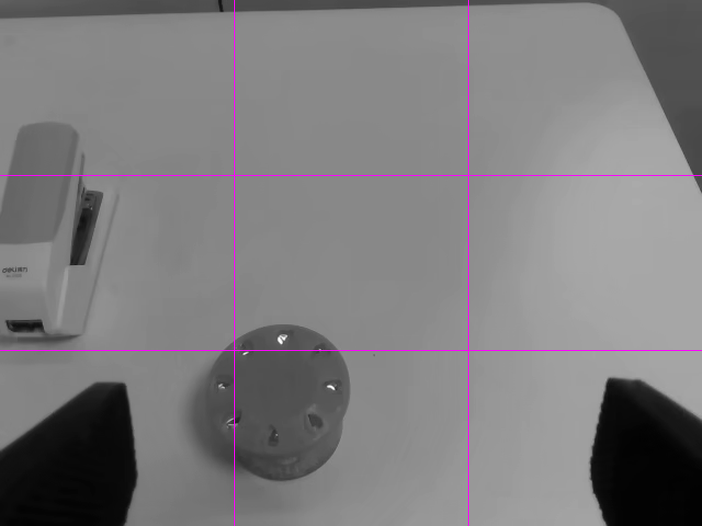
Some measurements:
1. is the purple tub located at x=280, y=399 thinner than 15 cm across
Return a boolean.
true
